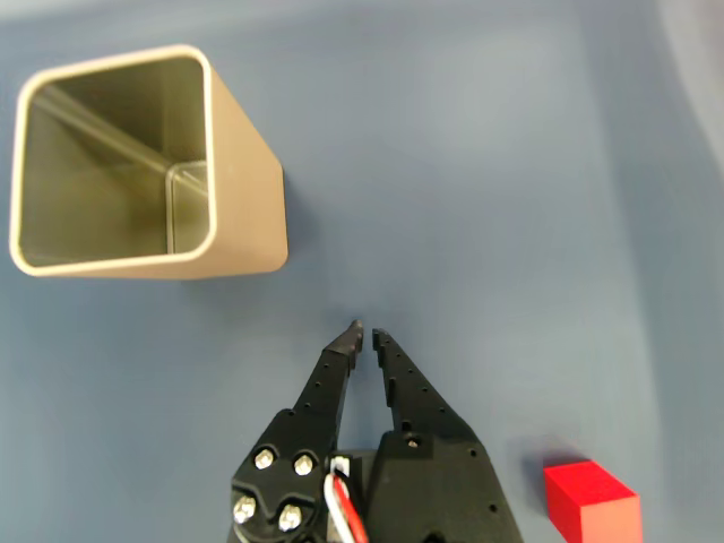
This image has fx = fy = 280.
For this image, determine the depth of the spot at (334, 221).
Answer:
About 178 mm.
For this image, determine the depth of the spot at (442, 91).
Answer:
About 180 mm.
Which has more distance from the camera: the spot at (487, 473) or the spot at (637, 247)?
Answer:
The spot at (637, 247).
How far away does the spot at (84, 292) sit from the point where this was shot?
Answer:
About 181 mm.
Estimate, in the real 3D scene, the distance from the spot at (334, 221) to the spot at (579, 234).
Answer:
About 151 mm.
